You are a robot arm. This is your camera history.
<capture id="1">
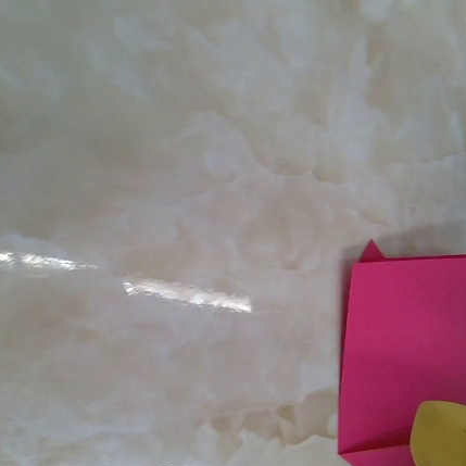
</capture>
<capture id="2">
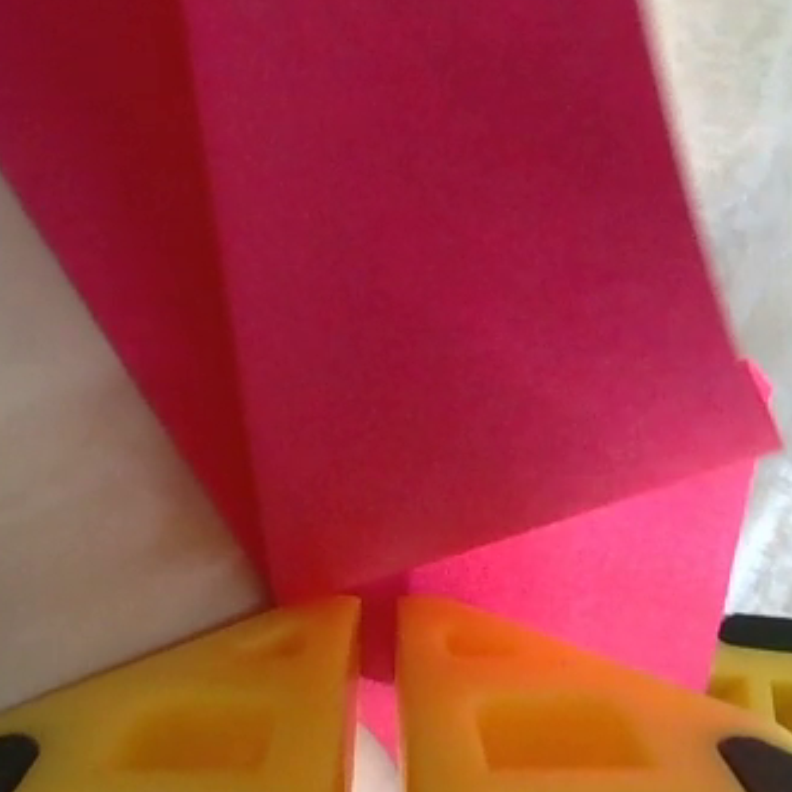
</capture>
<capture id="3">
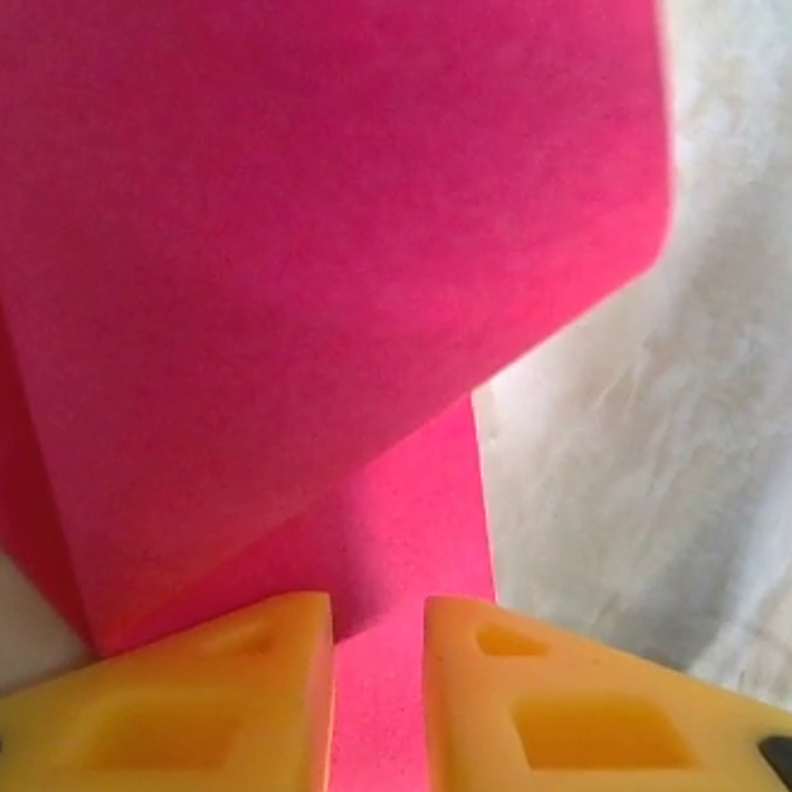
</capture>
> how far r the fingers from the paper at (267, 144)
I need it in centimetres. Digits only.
5.1
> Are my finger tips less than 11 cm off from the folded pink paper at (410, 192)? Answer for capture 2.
yes
